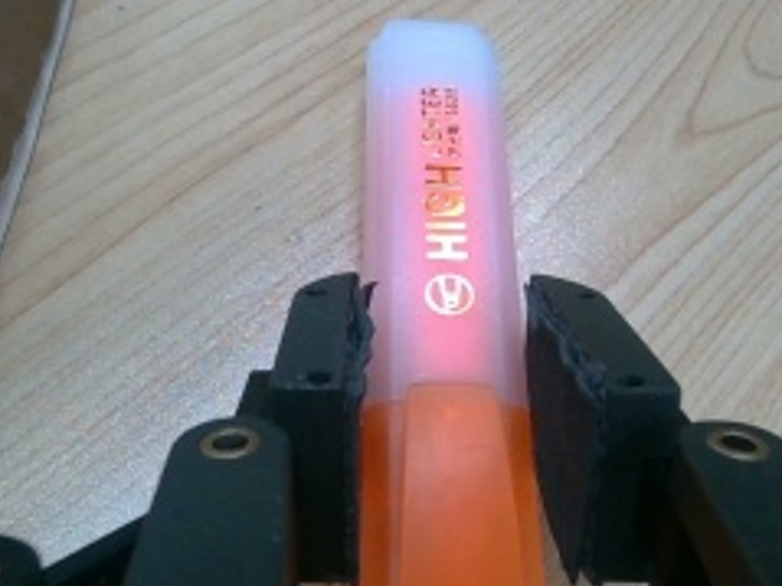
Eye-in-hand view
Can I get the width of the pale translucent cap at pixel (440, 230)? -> 2.0 cm.
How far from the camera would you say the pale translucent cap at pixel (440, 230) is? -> 9.9 cm.
